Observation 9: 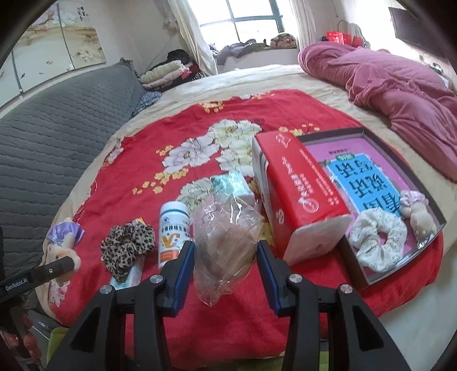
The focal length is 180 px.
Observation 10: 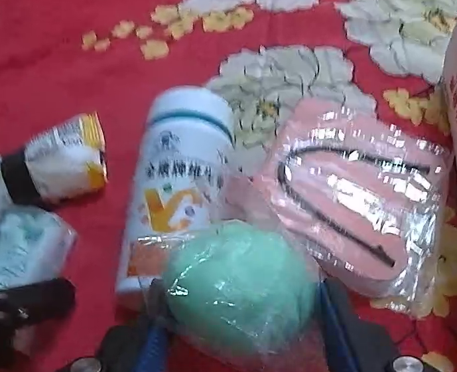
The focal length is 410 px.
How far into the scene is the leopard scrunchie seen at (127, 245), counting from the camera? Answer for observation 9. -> 22.6 cm
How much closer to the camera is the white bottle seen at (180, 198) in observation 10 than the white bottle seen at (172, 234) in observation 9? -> 5.6 cm
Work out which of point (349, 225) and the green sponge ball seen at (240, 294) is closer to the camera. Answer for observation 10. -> The green sponge ball seen at (240, 294)
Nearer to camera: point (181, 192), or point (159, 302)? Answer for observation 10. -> Point (159, 302)
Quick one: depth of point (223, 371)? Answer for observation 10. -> 15.4 cm
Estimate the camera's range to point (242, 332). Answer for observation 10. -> 9.7 cm
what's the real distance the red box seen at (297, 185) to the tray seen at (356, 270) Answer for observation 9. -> 12.3 cm
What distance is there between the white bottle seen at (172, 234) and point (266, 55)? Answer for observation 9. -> 306.7 cm
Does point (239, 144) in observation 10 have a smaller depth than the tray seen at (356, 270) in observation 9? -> Nope
